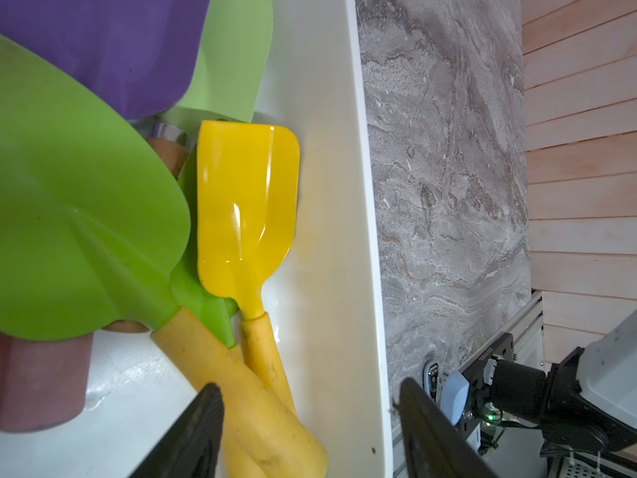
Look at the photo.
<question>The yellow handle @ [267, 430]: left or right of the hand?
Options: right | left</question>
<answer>left</answer>
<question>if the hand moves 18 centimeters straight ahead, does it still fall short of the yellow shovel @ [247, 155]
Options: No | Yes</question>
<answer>No</answer>
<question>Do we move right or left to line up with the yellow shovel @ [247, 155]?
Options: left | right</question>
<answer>left</answer>
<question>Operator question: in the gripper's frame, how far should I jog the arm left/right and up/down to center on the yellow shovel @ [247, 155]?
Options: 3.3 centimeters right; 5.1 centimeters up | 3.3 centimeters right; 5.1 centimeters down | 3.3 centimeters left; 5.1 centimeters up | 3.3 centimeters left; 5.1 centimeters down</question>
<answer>3.3 centimeters left; 5.1 centimeters up</answer>
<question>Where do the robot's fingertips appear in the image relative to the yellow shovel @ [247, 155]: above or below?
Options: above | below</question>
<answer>below</answer>
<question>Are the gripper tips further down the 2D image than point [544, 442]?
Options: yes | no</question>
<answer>no</answer>
